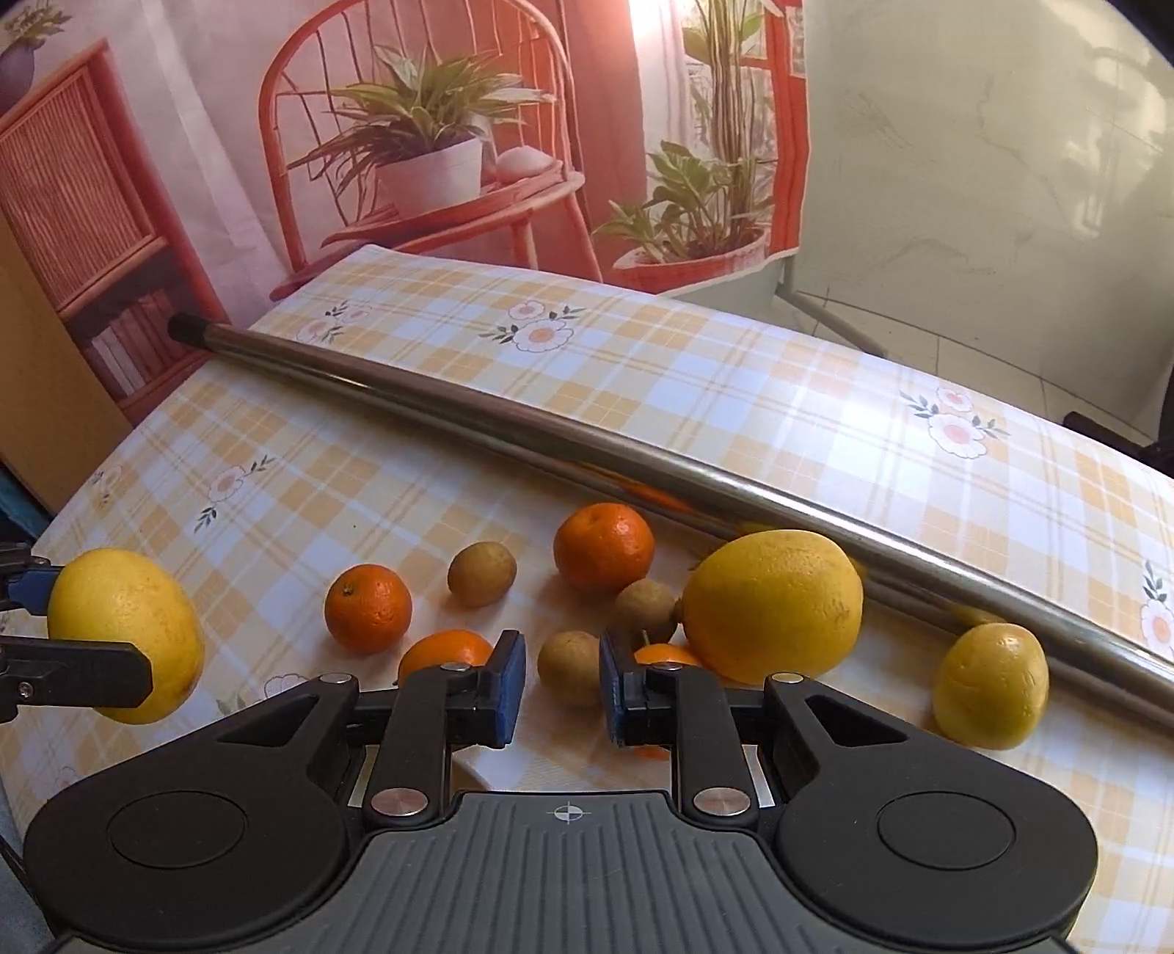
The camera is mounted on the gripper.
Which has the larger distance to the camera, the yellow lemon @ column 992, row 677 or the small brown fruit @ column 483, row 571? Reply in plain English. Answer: Ranking the yellow lemon @ column 992, row 677 and the small brown fruit @ column 483, row 571 by depth, the farther comes out as the small brown fruit.
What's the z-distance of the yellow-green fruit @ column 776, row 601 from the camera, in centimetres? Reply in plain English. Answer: The yellow-green fruit @ column 776, row 601 has a depth from the camera of 16.1 cm.
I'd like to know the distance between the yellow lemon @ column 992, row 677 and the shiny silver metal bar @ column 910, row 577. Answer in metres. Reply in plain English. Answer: Going straight from the yellow lemon @ column 992, row 677 to the shiny silver metal bar @ column 910, row 577 covers 0.055 m.
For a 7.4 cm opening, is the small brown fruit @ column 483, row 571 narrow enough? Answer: yep
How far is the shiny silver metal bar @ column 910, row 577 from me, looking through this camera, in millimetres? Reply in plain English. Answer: From the lens, the shiny silver metal bar @ column 910, row 577 is about 180 mm away.
